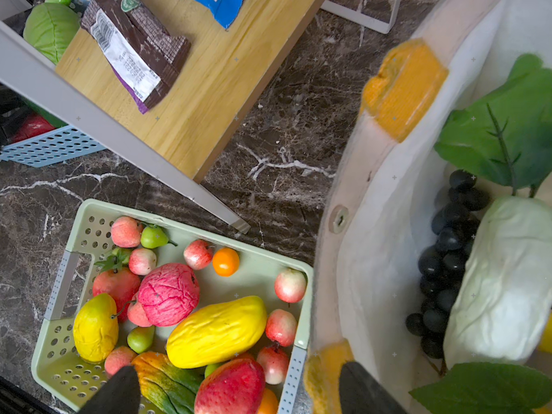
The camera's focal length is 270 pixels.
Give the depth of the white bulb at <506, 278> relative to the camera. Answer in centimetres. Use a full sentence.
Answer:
The estimated depth of the white bulb at <506, 278> from the camera is 16.9 cm.
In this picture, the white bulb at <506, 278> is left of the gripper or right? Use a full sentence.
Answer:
With respect to the fingers, the white bulb at <506, 278> is located on the right.
